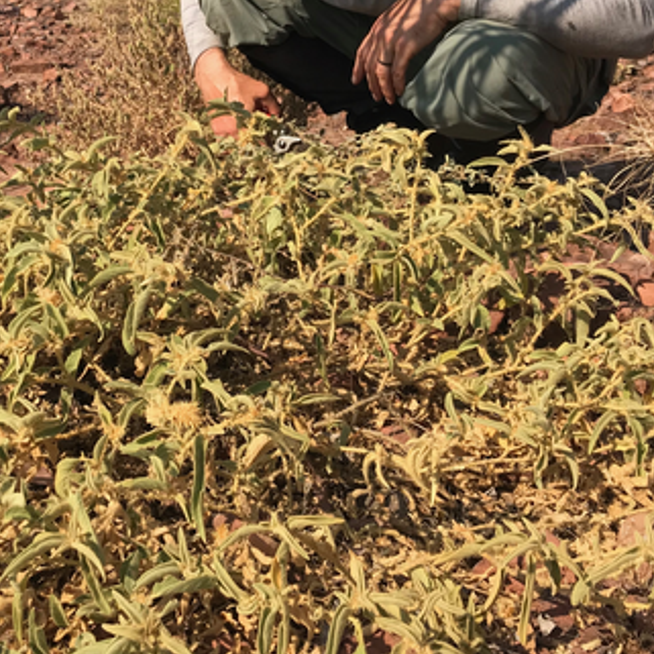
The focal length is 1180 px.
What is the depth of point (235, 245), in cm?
124.3
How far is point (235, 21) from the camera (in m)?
1.83
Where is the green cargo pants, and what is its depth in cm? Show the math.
Pixel: (439, 76)
Opposite edges: (202, 3), (593, 109)
Span in the image = sqrt((593 - 202)**2 + (109 - 3)**2) = 405 px
Physical span ~ 54.0 cm
Distance = focal length * physical span / span in the image = 1180 * 54.0 / 405 = 157.3 cm
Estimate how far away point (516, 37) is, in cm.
146.6
